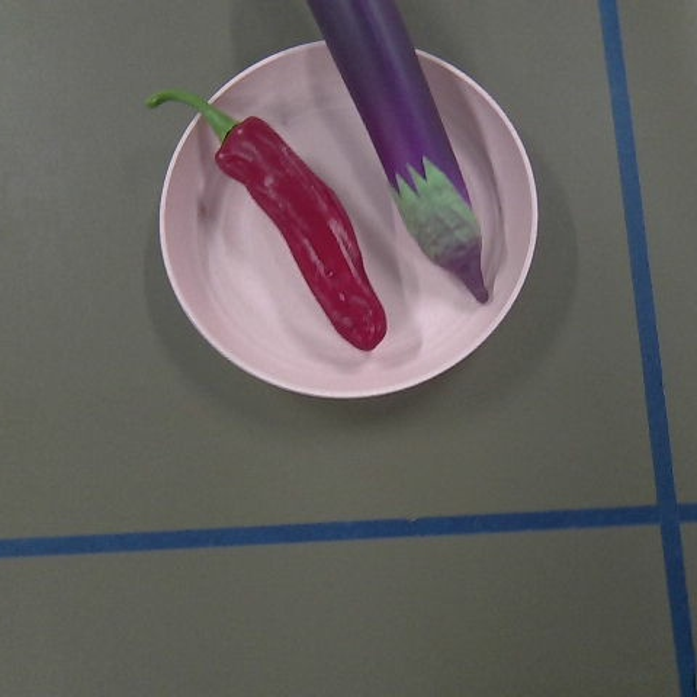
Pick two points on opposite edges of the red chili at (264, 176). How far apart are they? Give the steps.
Real size ≈ 15.9 cm
Endpoints: (197, 96), (385, 322)
Size in pixels = √((385 - 197)² + (322 - 96)²) = 294 px
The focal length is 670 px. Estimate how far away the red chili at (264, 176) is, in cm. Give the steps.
Distance from the camera = focal length × real size / size in pixels = 670 × 15.9 / 294 = 36.2 cm
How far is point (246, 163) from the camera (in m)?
0.346
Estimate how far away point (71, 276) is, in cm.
39.0
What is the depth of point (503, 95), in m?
0.391
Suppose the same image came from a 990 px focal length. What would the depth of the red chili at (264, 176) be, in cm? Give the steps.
Distance from the camera = focal length × real size / size in pixels = 990 × 15.9 / 294 = 53.5 cm
